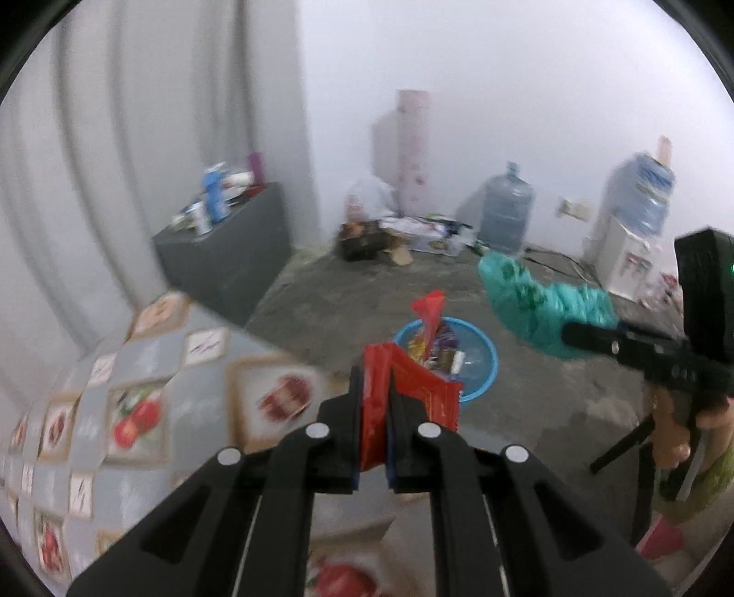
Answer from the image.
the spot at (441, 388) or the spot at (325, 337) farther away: the spot at (325, 337)
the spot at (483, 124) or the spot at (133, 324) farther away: the spot at (483, 124)
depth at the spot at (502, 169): 122.5 cm
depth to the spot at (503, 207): 117.2 cm
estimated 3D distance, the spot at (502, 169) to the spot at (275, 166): 115.3 cm
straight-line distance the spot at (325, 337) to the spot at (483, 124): 127.4 cm
